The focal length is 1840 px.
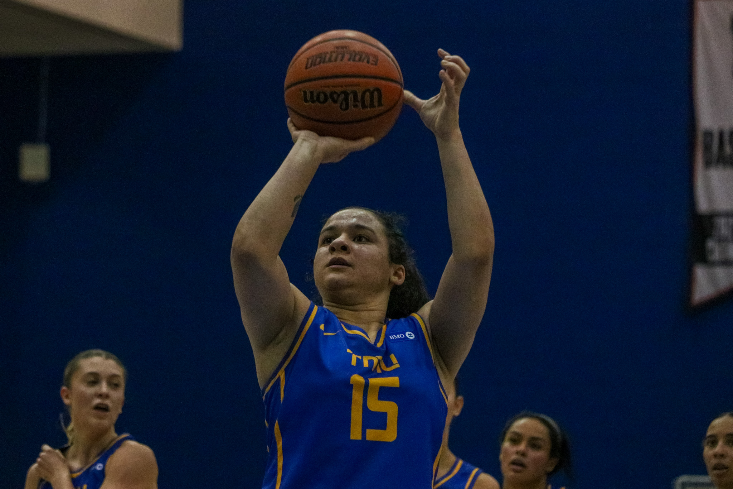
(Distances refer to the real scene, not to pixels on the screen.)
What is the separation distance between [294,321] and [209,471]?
8004 mm

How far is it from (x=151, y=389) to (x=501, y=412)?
266 centimetres

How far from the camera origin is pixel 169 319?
42.2ft

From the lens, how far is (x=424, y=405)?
180 inches

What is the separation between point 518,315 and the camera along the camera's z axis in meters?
11.7

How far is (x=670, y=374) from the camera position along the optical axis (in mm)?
11172

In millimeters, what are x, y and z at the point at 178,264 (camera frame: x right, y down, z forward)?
(-1322, 141, 12891)

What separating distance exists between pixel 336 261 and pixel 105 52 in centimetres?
877

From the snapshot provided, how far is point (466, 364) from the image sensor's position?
1175cm

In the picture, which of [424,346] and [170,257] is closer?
[424,346]

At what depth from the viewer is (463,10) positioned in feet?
39.9

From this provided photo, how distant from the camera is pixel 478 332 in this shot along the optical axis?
1183 centimetres

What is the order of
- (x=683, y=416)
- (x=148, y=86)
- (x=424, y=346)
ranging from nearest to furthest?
(x=424, y=346) < (x=683, y=416) < (x=148, y=86)

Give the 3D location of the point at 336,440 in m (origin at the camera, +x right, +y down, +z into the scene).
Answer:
(-0.07, 0.47, 4.37)

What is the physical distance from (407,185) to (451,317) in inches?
292

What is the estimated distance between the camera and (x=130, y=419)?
12.9m

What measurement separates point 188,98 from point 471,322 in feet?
27.9

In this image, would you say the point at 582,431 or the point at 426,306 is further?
the point at 582,431

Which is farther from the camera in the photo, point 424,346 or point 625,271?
point 625,271

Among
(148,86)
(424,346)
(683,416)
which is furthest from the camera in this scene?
(148,86)

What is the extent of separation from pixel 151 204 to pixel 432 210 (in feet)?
7.20

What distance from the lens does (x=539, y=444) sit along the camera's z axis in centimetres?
849

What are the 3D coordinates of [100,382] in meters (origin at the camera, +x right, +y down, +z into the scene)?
(-1.16, 0.60, 7.99)
